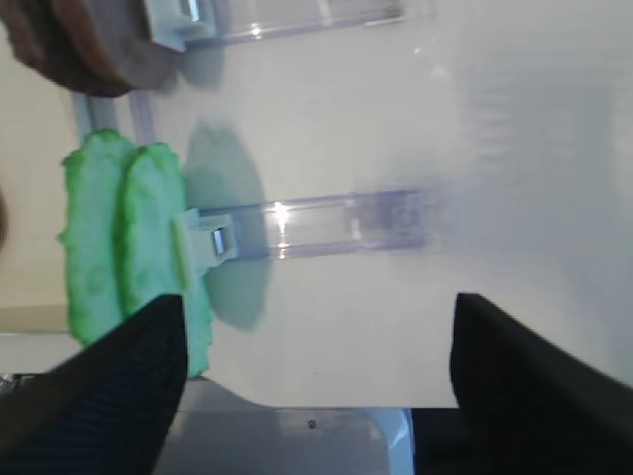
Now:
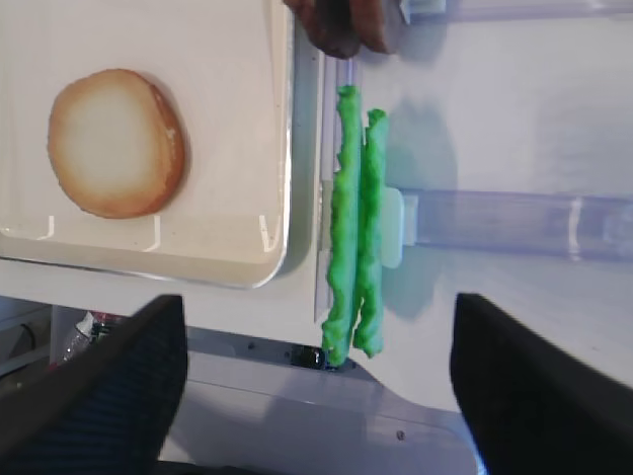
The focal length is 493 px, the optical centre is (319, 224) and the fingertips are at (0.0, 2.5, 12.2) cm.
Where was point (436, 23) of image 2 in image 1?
[213, 47]
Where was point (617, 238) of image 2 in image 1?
[406, 227]
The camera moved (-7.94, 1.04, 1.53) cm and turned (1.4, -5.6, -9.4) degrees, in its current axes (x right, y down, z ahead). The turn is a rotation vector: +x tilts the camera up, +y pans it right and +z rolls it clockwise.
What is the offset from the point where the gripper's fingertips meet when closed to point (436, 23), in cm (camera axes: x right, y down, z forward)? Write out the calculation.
In image 1: (213, 47)
Lens distortion: small
Without the rotation = (213, 47) rotated by (-1.4, 5.6, 9.4) degrees = (292, 52)
Disparity in x = 292 − 436 = -144 px
Pixels from centre = 292 − 319 = -27 px
Depth = (focal length × move right − pixels from centre × move ahead) ÷ disparity = (493 × (-7.94) − (-27) × 1.53) ÷ (-144) = (-3914.42 − (-41.31)) ÷ (-144) = -3873.11 ÷ (-144) = 26.9 cm
Right of the camera = (x − centre x) × depth ÷ focal length = (436 − 319) × 26.9 ÷ 493 = 6.4 cm
Down from the camera = (y − centre y) × depth ÷ focal length = (23 − 224) × 26.9 ÷ 493 = -11.0 cm
From the fingertips = (right, down, depth) − fingertips = (6.4, -11.0, 26.9) − (0.0, 2.5, 12.2) = (6.4, -13.5, 14.7) cm
Between the fingers? no
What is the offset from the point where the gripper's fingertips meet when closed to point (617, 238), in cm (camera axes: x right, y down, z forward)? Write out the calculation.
In image 1: (406, 227)
Lens distortion: small
Without the rotation = (406, 227) rotated by (-1.4, 5.6, 9.4) degrees = (454, 258)
Disparity in x = 454 − 617 = -163 px
Pixels from centre = 454 − 319 = 135 px
Depth = (focal length × move right − pixels from centre × move ahead) ÷ disparity = (493 × (-7.94) − 135 × 1.53) ÷ (-163) = (-3914.42 − 206.55) ÷ (-163) = -4120.97 ÷ (-163) = 25.3 cm
Right of the camera ≈ 15.1 cm
Down from the camera ≈ 0.7 cm
From the fingertips = (right, down, depth) − fingertips = (15.1, 0.7, 25.3) − (0.0, 2.5, 12.2) = (15.1, -1.8, 13.1) cm
Between the fingers? no
